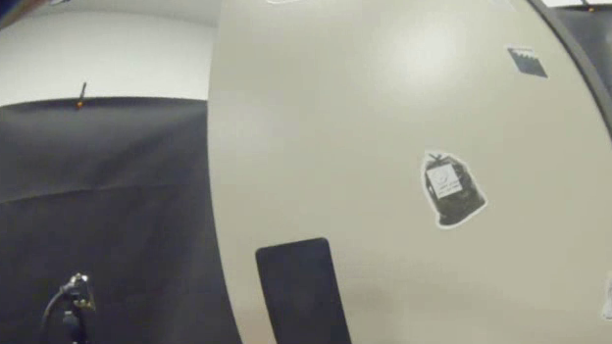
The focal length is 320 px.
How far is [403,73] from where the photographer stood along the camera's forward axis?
0.652ft

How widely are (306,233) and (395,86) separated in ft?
0.39

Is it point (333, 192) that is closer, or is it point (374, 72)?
point (333, 192)

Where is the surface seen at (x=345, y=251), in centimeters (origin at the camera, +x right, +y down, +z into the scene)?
(1.9, 4.5, 15.1)

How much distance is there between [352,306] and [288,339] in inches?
1.57

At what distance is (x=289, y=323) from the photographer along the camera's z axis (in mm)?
121

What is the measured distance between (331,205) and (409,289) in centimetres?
6.5

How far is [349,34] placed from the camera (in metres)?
0.21

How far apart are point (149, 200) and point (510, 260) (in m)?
0.90

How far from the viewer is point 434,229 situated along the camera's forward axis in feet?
0.52

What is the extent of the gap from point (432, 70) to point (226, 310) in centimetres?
69.2

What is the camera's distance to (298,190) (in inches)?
6.40

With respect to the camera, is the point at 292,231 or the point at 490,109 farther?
the point at 490,109

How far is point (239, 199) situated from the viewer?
0.16 m

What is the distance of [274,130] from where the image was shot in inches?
6.92

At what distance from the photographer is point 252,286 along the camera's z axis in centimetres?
14.2

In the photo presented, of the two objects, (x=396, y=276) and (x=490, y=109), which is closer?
(x=396, y=276)

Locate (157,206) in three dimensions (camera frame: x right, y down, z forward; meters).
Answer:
(-0.429, 0.082, 0.829)

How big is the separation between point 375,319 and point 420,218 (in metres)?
0.07

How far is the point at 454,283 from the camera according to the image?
14.6 centimetres

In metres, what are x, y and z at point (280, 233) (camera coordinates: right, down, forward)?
(-0.013, 0.034, 0.153)
